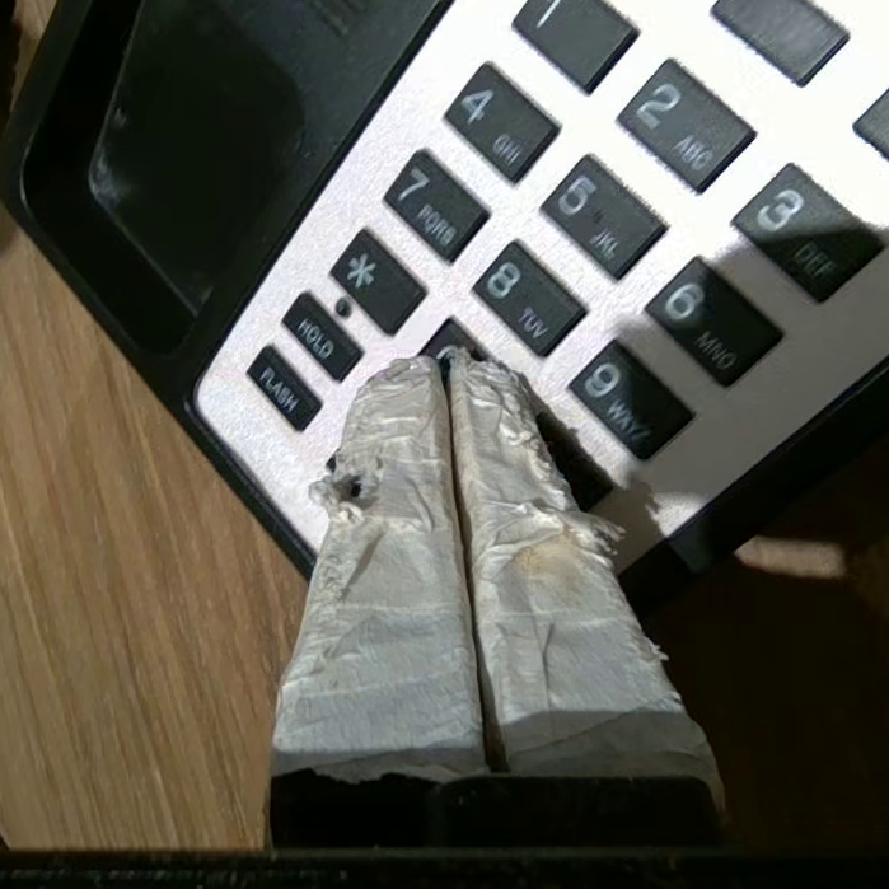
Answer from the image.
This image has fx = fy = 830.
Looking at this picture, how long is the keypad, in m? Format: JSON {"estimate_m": 0.015}
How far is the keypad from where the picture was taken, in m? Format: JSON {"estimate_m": 0.110}
